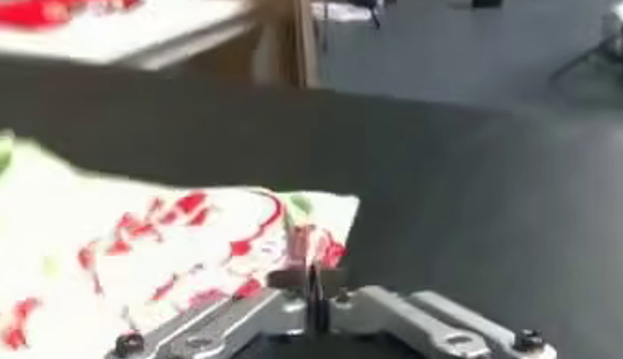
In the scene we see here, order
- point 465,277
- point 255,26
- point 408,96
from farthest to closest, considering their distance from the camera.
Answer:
point 408,96
point 255,26
point 465,277

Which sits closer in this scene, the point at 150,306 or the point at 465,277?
the point at 150,306

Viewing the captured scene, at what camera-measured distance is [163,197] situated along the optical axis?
290mm

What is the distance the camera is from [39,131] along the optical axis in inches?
19.36

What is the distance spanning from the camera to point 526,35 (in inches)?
154.55

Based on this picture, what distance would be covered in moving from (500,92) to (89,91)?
2.655m

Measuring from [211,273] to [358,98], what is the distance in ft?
0.980

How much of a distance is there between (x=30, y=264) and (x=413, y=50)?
368.0 cm

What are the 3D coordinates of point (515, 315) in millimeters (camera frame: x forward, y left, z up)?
(272, -88, -59)

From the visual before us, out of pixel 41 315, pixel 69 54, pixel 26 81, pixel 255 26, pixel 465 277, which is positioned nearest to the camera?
pixel 41 315

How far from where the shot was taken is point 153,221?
27.1cm

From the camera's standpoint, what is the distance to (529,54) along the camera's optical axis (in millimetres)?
3568

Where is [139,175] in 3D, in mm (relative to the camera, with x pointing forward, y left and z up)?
(413, 119, 3)

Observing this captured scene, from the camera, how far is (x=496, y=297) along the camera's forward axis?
285 millimetres

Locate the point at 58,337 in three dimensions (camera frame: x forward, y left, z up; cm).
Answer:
(23.0, 9.7, -6.0)

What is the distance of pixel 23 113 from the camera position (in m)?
0.536

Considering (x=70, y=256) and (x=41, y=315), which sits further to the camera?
(x=70, y=256)

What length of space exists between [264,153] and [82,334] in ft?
0.724

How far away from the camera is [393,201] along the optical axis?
367 mm

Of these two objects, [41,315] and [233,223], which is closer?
[41,315]

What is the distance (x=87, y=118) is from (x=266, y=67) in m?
0.758

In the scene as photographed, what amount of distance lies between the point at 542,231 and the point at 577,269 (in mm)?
37

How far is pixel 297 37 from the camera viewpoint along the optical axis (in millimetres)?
1057
